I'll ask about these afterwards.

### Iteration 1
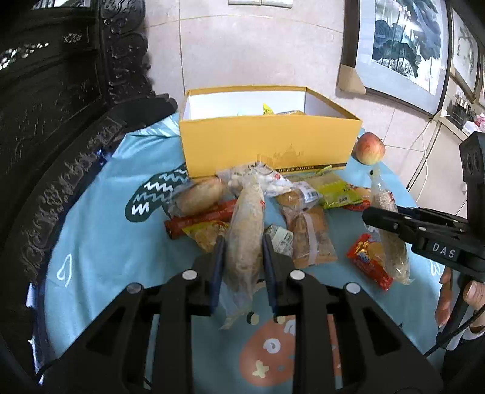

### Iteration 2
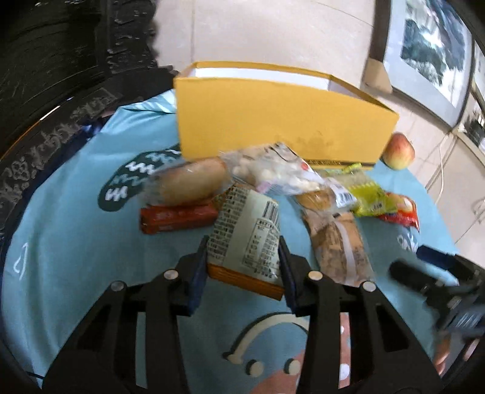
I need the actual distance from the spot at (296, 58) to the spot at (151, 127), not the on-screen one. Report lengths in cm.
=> 38.4 centimetres
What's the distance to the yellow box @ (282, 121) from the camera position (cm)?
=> 20.0 centimetres
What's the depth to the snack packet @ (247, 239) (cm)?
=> 10.1 centimetres
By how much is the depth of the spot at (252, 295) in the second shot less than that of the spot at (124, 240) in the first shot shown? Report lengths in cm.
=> 9.8 centimetres
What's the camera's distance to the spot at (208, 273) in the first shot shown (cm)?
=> 8.0 centimetres
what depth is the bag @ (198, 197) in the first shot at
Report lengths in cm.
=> 23.9 centimetres
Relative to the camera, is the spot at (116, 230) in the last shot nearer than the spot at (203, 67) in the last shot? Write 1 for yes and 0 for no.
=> 1
